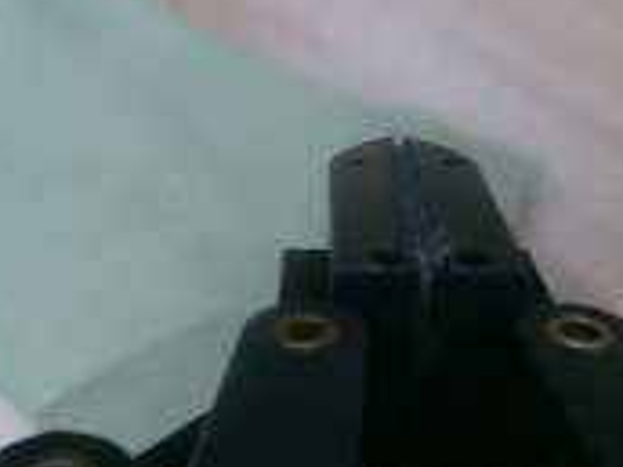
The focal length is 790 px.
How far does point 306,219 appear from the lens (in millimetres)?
143

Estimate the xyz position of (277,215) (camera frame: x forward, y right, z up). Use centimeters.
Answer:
(14.4, -0.6, 0.4)

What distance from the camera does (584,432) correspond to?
6.1 cm

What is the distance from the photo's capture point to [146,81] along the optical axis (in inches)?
6.20

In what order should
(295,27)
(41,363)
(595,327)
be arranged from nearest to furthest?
(595,327) → (41,363) → (295,27)

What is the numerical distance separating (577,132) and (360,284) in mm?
83

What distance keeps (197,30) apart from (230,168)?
0.033 m

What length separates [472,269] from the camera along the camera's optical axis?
0.078 metres

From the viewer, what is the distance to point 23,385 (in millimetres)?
138

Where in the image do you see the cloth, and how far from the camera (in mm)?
(19, 190), 151 mm

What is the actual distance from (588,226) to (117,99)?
0.093m

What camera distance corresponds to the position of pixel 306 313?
0.076 meters

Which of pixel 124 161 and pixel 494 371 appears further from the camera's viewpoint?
pixel 124 161

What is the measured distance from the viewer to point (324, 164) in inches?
5.78

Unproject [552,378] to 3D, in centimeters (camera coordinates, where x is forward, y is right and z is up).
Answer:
(6.8, 2.1, -1.2)

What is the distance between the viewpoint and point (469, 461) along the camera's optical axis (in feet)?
0.270

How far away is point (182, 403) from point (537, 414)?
7.6 centimetres

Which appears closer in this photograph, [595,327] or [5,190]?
[595,327]
